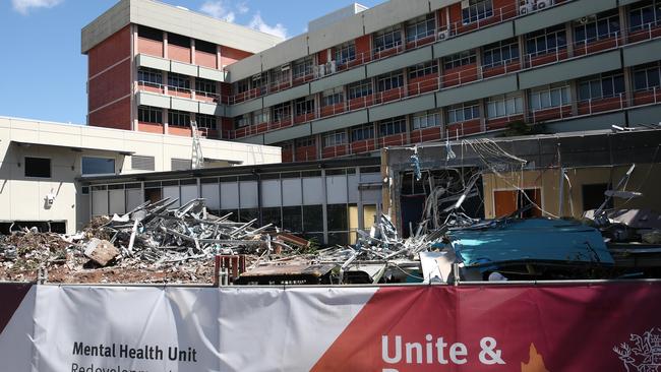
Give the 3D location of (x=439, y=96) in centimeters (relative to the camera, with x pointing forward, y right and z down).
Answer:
(4309, 849, -699)

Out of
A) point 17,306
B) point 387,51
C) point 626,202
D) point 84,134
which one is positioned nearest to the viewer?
point 17,306

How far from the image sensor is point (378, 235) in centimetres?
1966

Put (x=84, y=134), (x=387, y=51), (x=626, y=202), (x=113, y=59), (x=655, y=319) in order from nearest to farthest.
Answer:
1. (x=655, y=319)
2. (x=626, y=202)
3. (x=84, y=134)
4. (x=387, y=51)
5. (x=113, y=59)

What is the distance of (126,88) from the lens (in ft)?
177

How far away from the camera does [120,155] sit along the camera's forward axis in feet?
123

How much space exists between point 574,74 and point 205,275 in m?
28.2

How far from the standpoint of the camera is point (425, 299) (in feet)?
16.9

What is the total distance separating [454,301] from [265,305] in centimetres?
186

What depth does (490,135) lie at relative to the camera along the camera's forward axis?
40438mm

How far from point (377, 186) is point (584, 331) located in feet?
75.0

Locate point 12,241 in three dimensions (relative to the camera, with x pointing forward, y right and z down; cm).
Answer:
(2484, -1423, 248)

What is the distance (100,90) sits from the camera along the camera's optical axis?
191ft

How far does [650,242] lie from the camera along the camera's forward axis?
40.9 feet

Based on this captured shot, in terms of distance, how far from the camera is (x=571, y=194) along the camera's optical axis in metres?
21.0

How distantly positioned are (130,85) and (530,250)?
49206 millimetres

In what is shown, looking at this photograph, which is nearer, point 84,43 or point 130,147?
point 130,147

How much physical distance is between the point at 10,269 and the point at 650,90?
34586 mm

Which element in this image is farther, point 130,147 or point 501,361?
point 130,147

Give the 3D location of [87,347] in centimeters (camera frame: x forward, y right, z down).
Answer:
(610, -267, 177)

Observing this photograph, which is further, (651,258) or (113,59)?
(113,59)

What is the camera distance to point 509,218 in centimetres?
1586

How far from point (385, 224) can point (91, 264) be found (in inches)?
461
